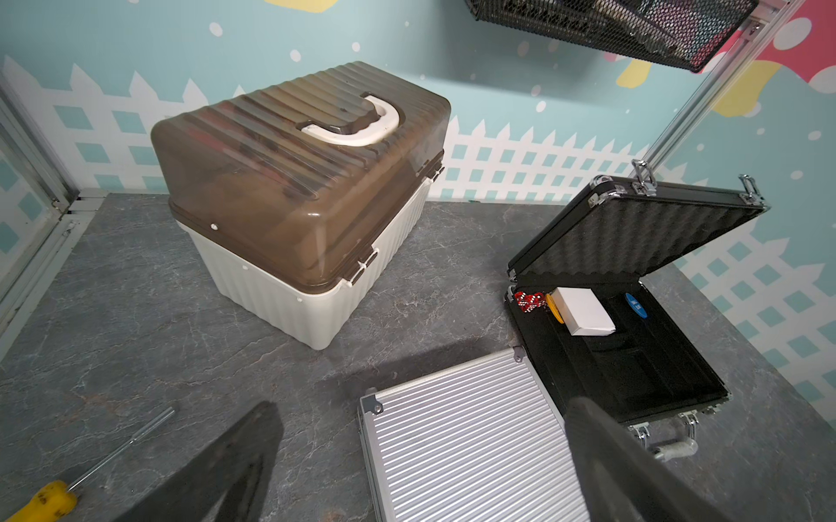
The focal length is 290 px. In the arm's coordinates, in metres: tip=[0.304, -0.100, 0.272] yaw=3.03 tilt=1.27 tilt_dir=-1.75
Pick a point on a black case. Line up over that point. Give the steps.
Black case: at (631, 223)
Spot straight below the gripper: (364, 517)
Offset right in the image ≈ 0.295 m
Offset up in the image ≈ 0.260 m
Image right, in the arm's axes = (cos(yaw), sin(yaw)) = (cos(3.03), sin(3.03)) = (-0.994, 0.111)
Image up, in the arm's axes = (-sin(yaw), cos(yaw)) = (-0.111, -0.994)
Move = offset right × image right + offset up × image up = 0.295 × (-0.994, 0.111) + 0.260 × (-0.111, -0.994) = (-0.322, -0.226) m
New position = tip + move = (0.304, -0.100) + (-0.322, -0.226) = (-0.018, -0.326) m
Distance to move = √((-0.322)² + (-0.226)²) = 0.393 m
Already lined up (within 0.02 m)? 0.393 ≥ 0.02, so no
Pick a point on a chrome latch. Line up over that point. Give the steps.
Chrome latch: at (645, 185)
Spot straight below the gripper: (364, 517)
Offset right in the image ≈ 0.253 m
Offset up in the image ≈ 0.240 m
Image right, in the arm's axes = (cos(yaw), sin(yaw)) = (cos(3.03), sin(3.03)) = (-0.994, 0.111)
Image up, in the arm's axes = (-sin(yaw), cos(yaw)) = (-0.111, -0.994)
Move = offset right × image right + offset up × image up = 0.253 × (-0.994, 0.111) + 0.240 × (-0.111, -0.994) = (-0.278, -0.210) m
New position = tip + move = (0.304, -0.100) + (-0.278, -0.210) = (0.026, -0.310) m
Distance to move = √((-0.278)² + (-0.210)²) = 0.348 m
Already lined up (within 0.02 m)? 0.348 ≥ 0.02, so no
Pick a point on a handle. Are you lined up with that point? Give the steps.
Handle: at (381, 127)
Spot straight below the gripper: (364, 517)
Offset right in the image ≈ -0.035 m, after correcting for the viewing angle (in raw pixels, the point is right of the landing spot)
Offset up in the image ≈ 0.290 m
Image right, in the arm's axes = (cos(yaw), sin(yaw)) = (cos(3.03), sin(3.03)) = (-0.994, 0.111)
Image up, in the arm's axes = (-sin(yaw), cos(yaw)) = (-0.111, -0.994)
Move = offset right × image right + offset up × image up = -0.035 × (-0.994, 0.111) + 0.290 × (-0.111, -0.994) = (0.003, -0.292) m
New position = tip + move = (0.304, -0.100) + (0.003, -0.292) = (0.307, -0.392) m
Distance to move = √(0.003² + (-0.292)²) = 0.292 m
Lined up (within 0.02 m)? 0.292 ≥ 0.02, so no
